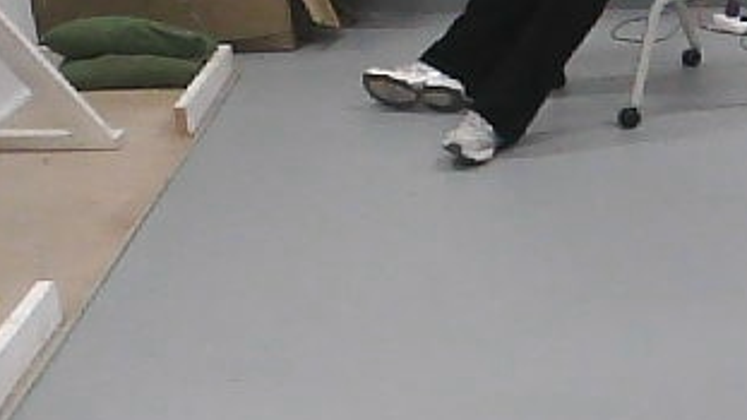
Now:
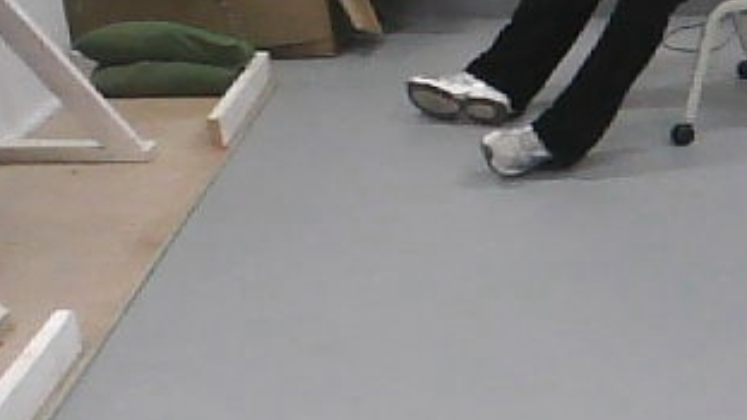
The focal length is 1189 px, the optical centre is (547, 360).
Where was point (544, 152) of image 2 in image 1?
[498, 137]
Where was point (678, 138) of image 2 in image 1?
[625, 121]
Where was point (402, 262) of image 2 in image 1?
[364, 237]
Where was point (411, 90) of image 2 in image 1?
[368, 80]
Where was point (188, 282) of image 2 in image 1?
[161, 257]
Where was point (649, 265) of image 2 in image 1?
[598, 236]
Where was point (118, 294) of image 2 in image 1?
[95, 269]
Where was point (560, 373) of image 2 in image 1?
[515, 332]
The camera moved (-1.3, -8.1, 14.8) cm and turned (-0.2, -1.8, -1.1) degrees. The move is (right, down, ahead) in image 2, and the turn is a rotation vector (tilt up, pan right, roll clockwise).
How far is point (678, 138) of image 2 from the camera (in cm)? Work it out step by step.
Same point in image 1: (625, 121)
Lens distortion: small
Corrected for the turn = (625, 121) rotated by (0.2, 1.8, 1.1) degrees = (667, 118)
Parallax in y = 118 - 138 = -20 px
Pixels from centre = 118 - 360 = -242 px
Depth = (focal length × move down - pixels from centre × move ahead) / parallax = (1189 × (-8.1) - (-242) × 14.8) / (-20) = (-9630.9 - (-3581.6)) / (-20) = -6049.3 / (-20) = 302.5 cm
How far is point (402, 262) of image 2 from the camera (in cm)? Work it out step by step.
Same point in image 1: (364, 237)
Lens distortion: small
Corrected for the turn = (364, 237) rotated by (0.2, 1.8, 1.1) degrees = (404, 230)
Parallax in y = 230 - 262 = -32 px
Pixels from centre = 230 - 360 = -130 px
Depth = (focal length × move down - pixels from centre × move ahead) / parallax = (1189 × (-8.1) - (-130) × 14.8) / (-32) = (-9630.9 - (-1924)) / (-32) = -7706.9 / (-32) = 240.8 cm
